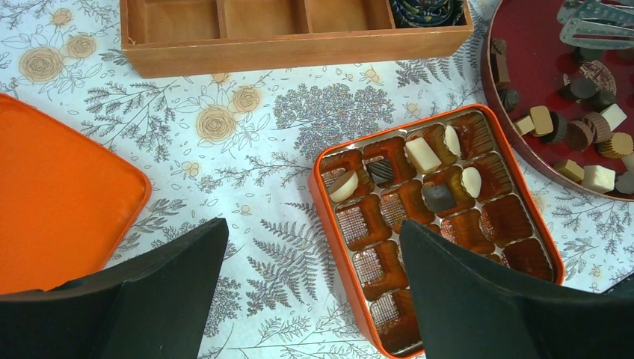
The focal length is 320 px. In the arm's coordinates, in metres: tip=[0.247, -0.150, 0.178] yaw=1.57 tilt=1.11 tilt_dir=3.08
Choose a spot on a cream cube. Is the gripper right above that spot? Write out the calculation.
Cream cube: pixel (599, 176)
Going straight down, the gripper lands at: (294, 243)
Error right in the image ≈ 0.331 m
Error up in the image ≈ 0.072 m
Image right, in the arm's axes = (cos(yaw), sin(yaw)) = (cos(1.57), sin(1.57)) = (0.001, 1.000)
Image up, in the arm's axes = (-sin(yaw), cos(yaw)) = (-1.000, 0.001)
Move = error right × image right + error up × image up = 0.331 × (0.001, 1.000) + 0.072 × (-1.000, 0.001) = (-0.072, 0.331) m
Goal = tip + move = (0.247, -0.150) + (-0.072, 0.331) = (0.175, 0.181) m
Distance to move = √((-0.072)² + 0.331²) = 0.339 m
Lined up (within 0.02 m)? 0.339 ≥ 0.02, so no
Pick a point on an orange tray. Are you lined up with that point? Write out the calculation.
Orange tray: pixel (73, 191)
Going straight down, the gripper lands at: (294, 243)
Error right in the image ≈ -0.207 m
Error up in the image ≈ 0.046 m
Image right, in the arm's axes = (cos(yaw), sin(yaw)) = (cos(1.57), sin(1.57)) = (0.001, 1.000)
Image up, in the arm's axes = (-sin(yaw), cos(yaw)) = (-1.000, 0.001)
Move = error right × image right + error up × image up = -0.207 × (0.001, 1.000) + 0.046 × (-1.000, 0.001) = (-0.046, -0.207) m
Goal = tip + move = (0.247, -0.150) + (-0.046, -0.207) = (0.201, -0.357) m
Distance to move = √((-0.046)² + (-0.207)²) = 0.212 m
Lined up (within 0.02 m)? 0.212 ≥ 0.02, so no
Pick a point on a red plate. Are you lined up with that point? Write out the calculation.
Red plate: pixel (525, 24)
Going straight down, the gripper lands at: (294, 243)
Error right in the image ≈ 0.283 m
Error up in the image ≈ 0.270 m
Image right, in the arm's axes = (cos(yaw), sin(yaw)) = (cos(1.57), sin(1.57)) = (0.001, 1.000)
Image up, in the arm's axes = (-sin(yaw), cos(yaw)) = (-1.000, 0.001)
Move = error right × image right + error up × image up = 0.283 × (0.001, 1.000) + 0.270 × (-1.000, 0.001) = (-0.270, 0.283) m
Goal = tip + move = (0.247, -0.150) + (-0.270, 0.283) = (-0.023, 0.133) m
Distance to move = √((-0.270)² + 0.283²) = 0.391 m
Lined up (within 0.02 m)? 0.391 ≥ 0.02, so no
